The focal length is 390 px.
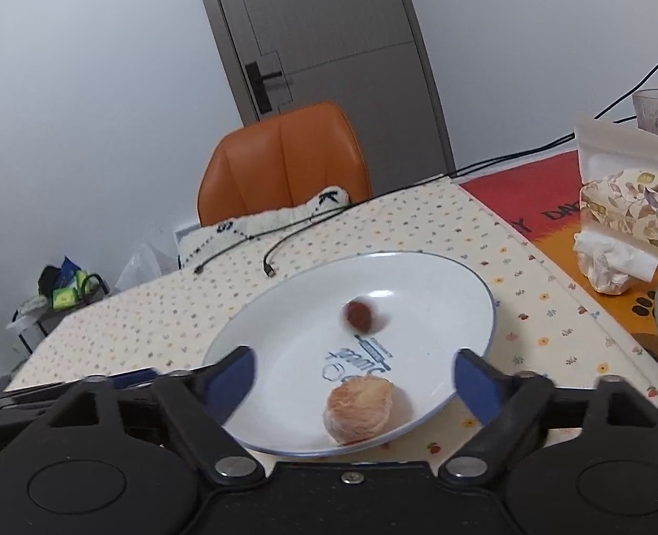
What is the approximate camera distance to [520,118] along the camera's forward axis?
1.059 m

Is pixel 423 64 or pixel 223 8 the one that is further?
pixel 423 64

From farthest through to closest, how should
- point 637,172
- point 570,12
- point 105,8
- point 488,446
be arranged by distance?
point 105,8 → point 570,12 → point 637,172 → point 488,446

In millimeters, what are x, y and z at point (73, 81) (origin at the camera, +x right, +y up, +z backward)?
(-1235, 867, -1432)

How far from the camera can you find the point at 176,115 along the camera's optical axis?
1582 millimetres

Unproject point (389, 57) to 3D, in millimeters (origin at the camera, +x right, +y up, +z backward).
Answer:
(258, 935, -1564)

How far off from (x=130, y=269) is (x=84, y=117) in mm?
775

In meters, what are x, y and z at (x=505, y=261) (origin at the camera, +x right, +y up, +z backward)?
(0.156, 0.004, -0.324)

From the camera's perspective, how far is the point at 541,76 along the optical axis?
2.817 feet

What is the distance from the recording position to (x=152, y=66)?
1.474 metres

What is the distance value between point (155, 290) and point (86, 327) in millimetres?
134

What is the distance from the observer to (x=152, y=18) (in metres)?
1.380

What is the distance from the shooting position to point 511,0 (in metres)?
0.811

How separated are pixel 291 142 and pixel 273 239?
1.494ft

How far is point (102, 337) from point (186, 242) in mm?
549

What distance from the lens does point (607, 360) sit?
0.623 feet

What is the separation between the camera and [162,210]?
1.748 metres

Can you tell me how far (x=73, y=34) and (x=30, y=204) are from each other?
0.897 metres

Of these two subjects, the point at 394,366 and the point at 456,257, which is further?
the point at 456,257

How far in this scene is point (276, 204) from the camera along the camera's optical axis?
3.282ft

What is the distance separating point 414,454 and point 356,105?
5.474ft

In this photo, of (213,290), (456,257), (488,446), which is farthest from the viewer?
(213,290)

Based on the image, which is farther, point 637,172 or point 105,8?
point 105,8
